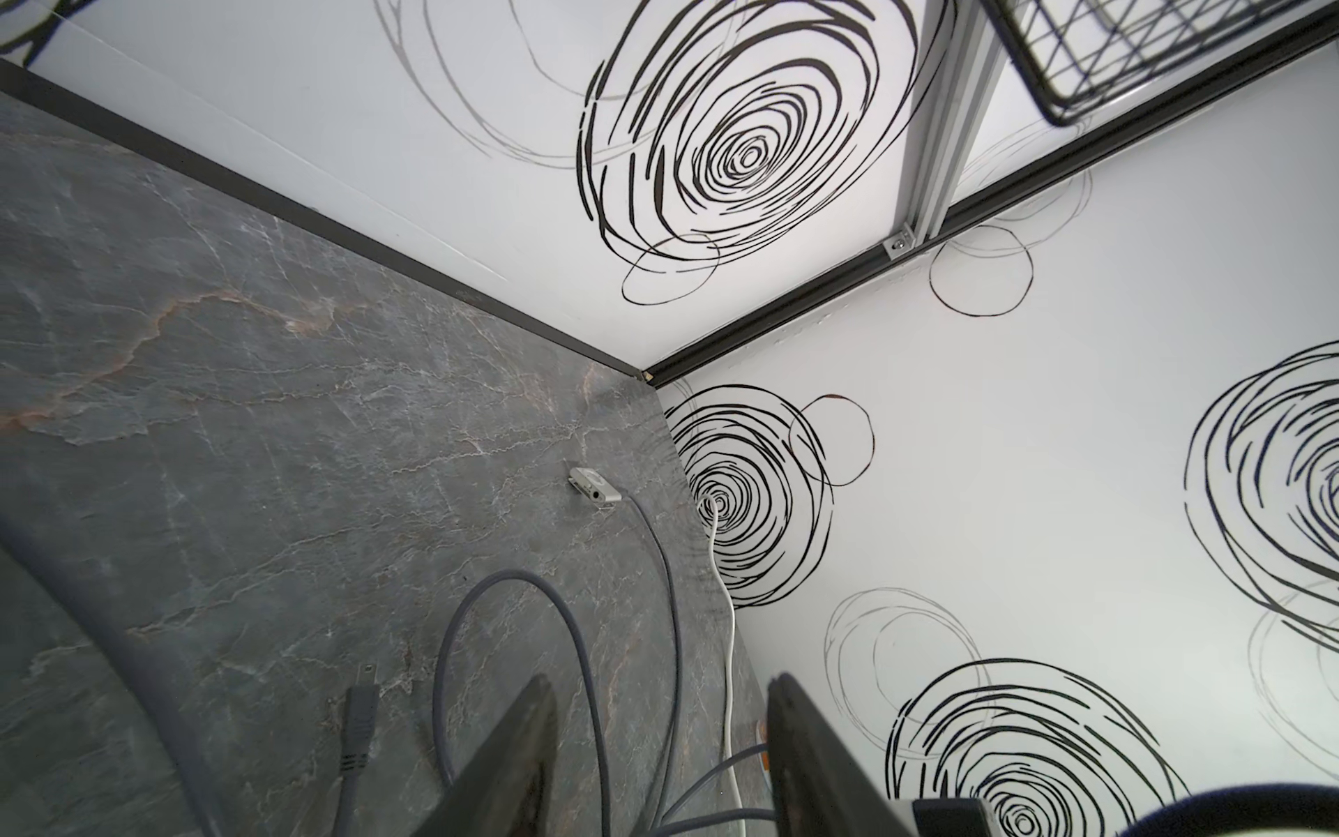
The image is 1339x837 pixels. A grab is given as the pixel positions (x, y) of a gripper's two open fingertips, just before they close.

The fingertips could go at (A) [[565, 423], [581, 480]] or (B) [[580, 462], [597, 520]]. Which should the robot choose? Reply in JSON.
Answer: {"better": "B", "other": "finger_hits_object"}

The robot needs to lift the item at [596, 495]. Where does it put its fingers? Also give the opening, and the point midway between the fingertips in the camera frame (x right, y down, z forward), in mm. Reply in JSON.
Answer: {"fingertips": [[579, 458], [598, 525]], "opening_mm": 56, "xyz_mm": [-65, 55, 402]}

